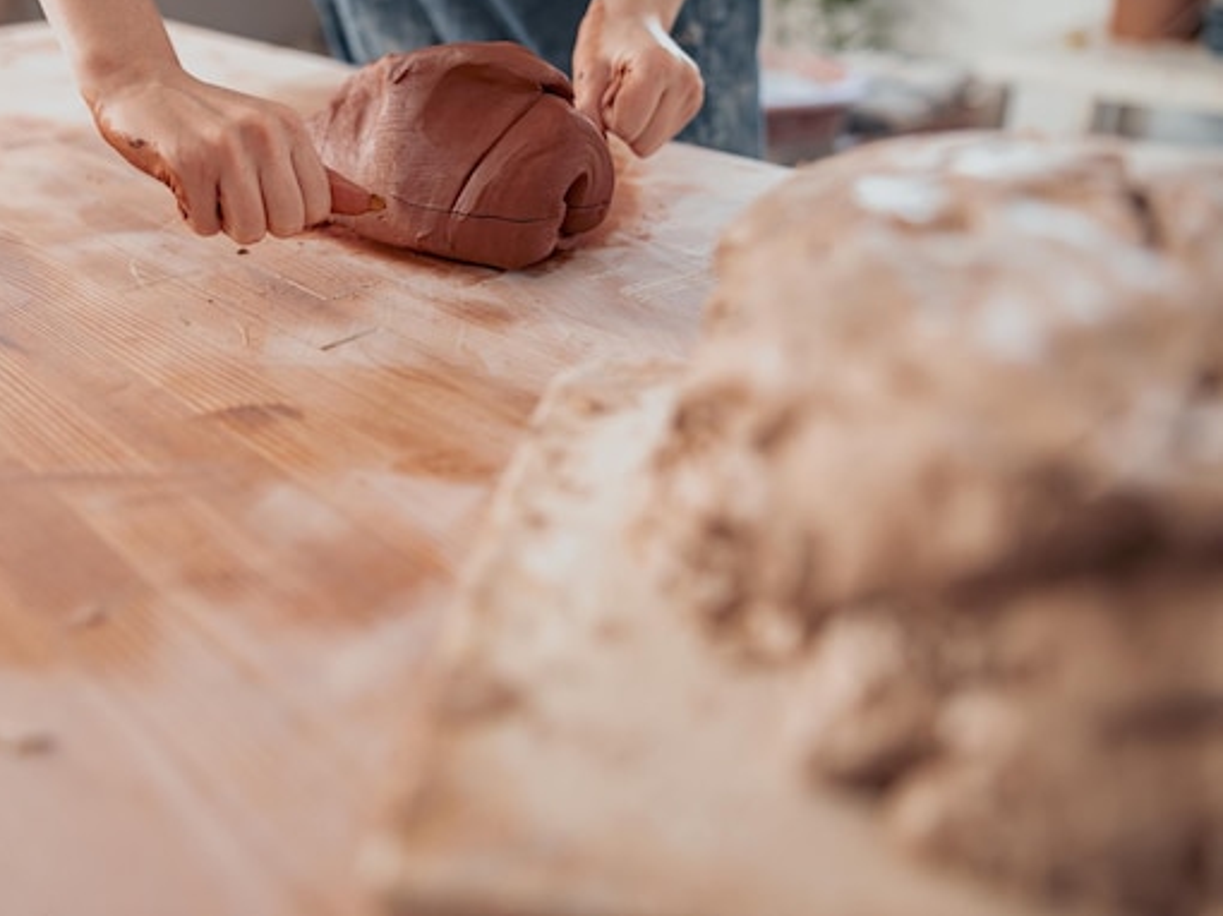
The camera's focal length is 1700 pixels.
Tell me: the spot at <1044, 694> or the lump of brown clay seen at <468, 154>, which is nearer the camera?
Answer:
The spot at <1044, 694>
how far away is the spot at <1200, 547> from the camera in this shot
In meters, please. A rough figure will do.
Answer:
0.62 m
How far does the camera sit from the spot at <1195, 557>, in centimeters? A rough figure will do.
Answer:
63 cm
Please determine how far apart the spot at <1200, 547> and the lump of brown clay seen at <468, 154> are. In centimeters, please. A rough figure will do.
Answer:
52 cm
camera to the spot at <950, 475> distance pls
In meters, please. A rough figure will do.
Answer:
0.63 m
